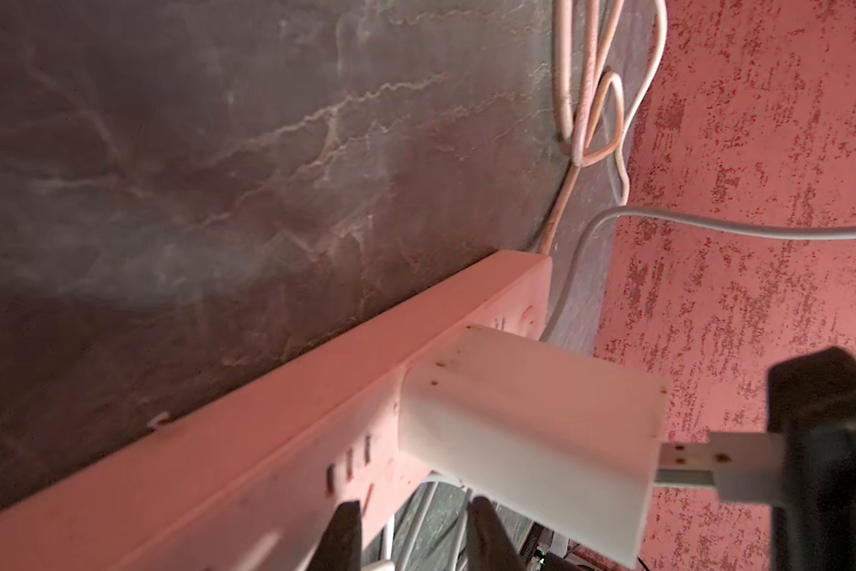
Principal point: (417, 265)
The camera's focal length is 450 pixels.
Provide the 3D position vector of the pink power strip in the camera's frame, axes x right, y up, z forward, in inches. [-1.6, -1.4, 2.9]
